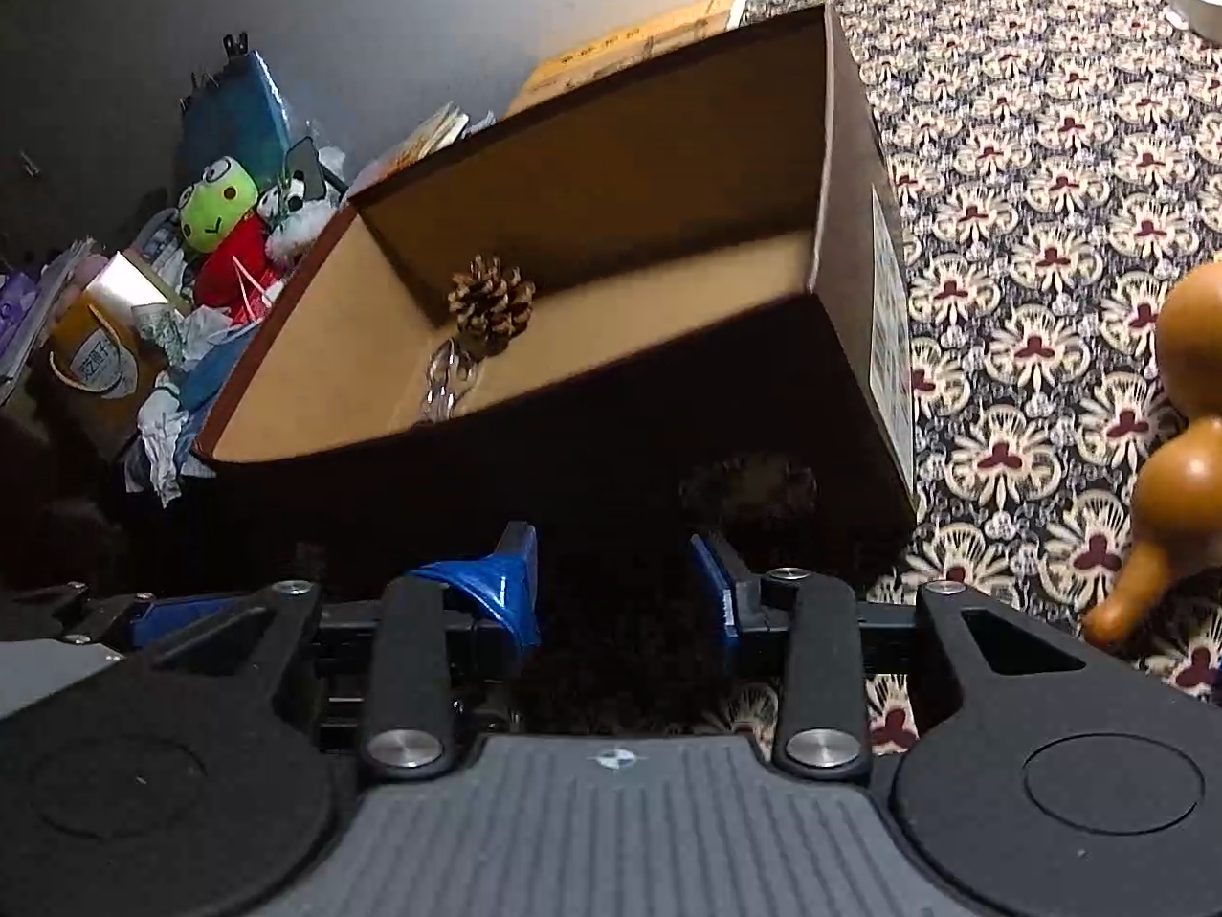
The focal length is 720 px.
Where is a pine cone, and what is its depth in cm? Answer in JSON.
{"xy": [492, 301], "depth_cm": 40.5}
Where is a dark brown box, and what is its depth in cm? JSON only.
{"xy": [699, 215], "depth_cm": 38.4}
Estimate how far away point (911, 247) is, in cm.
30.6
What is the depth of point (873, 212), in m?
0.229
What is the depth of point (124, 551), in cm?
103.4
